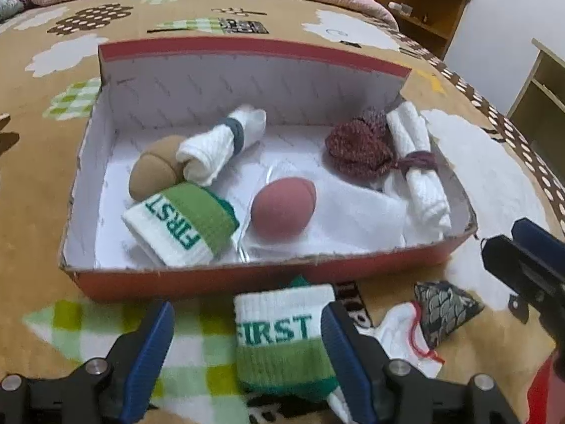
How wide must the gripper open to fit around the pink makeup sponge at x=283, y=207?

approx. 4.3 cm

I'd like the distance from the camera to the red shoebox at x=268, y=274.

approx. 15.8 cm

